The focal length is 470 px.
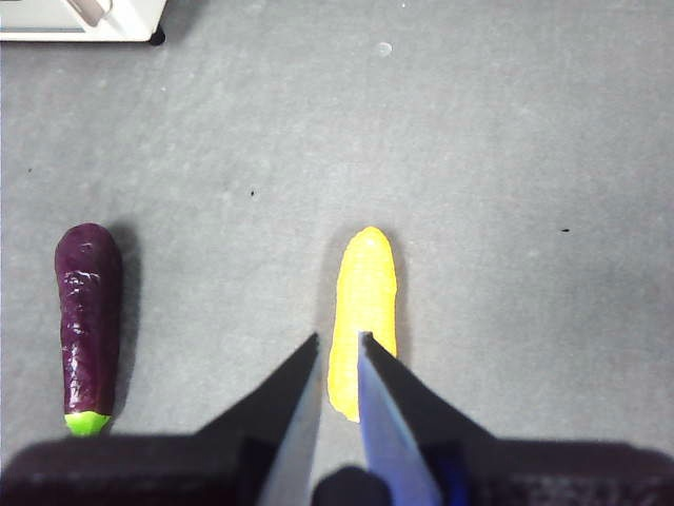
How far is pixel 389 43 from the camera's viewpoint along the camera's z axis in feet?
1.421

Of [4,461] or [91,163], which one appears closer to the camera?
[4,461]

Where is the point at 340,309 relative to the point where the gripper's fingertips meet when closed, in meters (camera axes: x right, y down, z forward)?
(-0.003, 0.013, 0.182)

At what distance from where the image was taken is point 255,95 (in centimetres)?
43.0

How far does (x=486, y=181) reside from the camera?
1.224ft

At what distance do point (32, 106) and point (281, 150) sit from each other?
0.837 ft

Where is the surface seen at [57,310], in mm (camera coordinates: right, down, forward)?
(-227, 46, 376)

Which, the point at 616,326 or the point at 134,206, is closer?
the point at 616,326

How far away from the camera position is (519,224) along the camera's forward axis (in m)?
0.357

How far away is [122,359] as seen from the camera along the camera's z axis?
35.6 centimetres

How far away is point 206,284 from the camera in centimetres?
37.0

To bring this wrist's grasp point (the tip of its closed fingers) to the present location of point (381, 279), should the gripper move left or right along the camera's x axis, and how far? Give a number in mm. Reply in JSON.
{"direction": "right", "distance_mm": 25}

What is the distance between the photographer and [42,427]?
0.344 metres

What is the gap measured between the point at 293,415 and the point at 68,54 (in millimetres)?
523

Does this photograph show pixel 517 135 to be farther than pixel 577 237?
Yes

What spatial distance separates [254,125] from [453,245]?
0.203 meters

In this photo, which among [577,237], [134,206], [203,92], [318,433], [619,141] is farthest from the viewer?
[203,92]

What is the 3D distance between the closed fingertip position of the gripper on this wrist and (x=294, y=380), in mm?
37

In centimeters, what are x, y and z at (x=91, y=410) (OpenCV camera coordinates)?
(-17.0, 10.7, 32.0)

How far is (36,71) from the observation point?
0.471 meters

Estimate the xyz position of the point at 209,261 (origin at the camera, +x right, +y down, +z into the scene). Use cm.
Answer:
(-10.8, 0.8, 37.6)

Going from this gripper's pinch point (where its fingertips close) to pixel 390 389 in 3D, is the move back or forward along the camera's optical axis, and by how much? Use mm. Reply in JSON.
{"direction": "back", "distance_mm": 38}

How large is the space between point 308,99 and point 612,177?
255 millimetres

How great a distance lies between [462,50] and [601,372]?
28.6cm

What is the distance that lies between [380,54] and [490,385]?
0.297 meters

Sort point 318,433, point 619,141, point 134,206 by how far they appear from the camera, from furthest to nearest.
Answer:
point 134,206 > point 619,141 > point 318,433

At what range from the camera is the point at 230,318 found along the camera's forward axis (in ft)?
1.174
